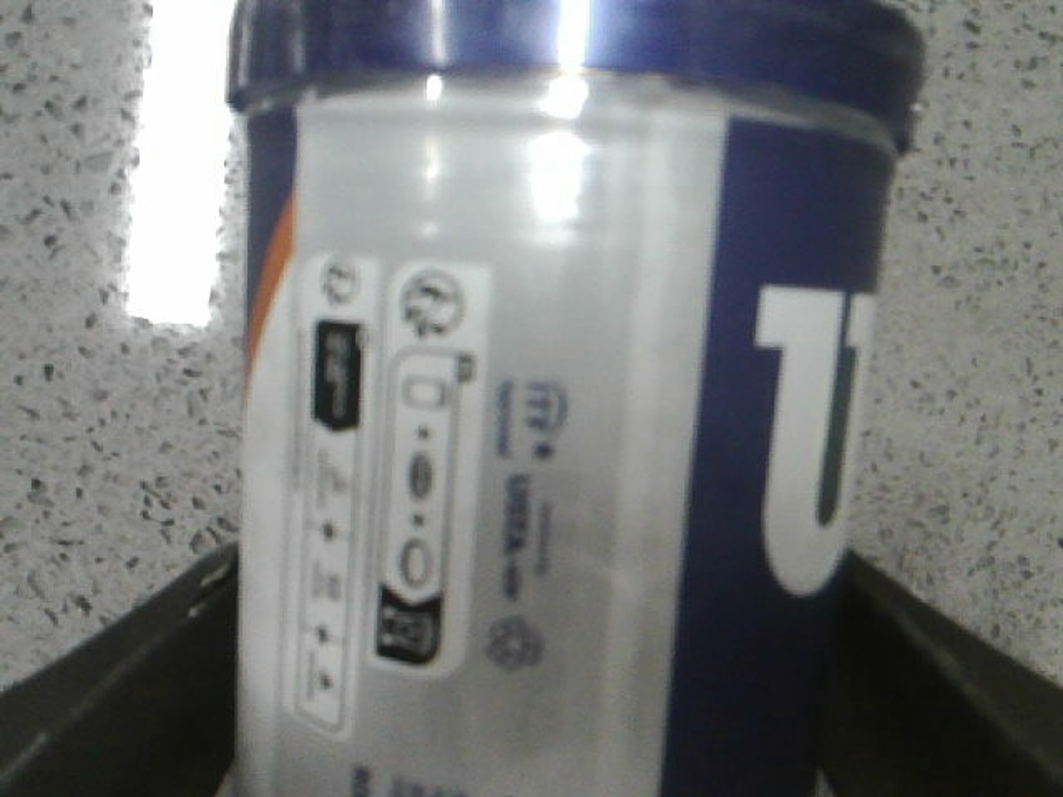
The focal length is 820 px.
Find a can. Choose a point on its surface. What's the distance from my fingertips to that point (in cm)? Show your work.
Where the fingertips would meet: at (547, 603), depth ≈ 11.7 cm
Can: at (562, 239), depth ≈ 6.5 cm
Ahead = object depth - fingertip depth = 6.5 - 11.7 = -5.2 cm
Right of the fingertips ≈ 0.0 cm
Down from the fingertips ≈ -4.3 cm
Straight-line distance = sqrt(ahead^2 + right^2 + down^2) = sqrt((-5.2)^2 + 0.0^2 + (-4.3)^2) = 6.7 cm
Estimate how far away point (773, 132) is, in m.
0.07
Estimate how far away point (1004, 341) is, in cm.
16.0
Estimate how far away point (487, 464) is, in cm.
6.8
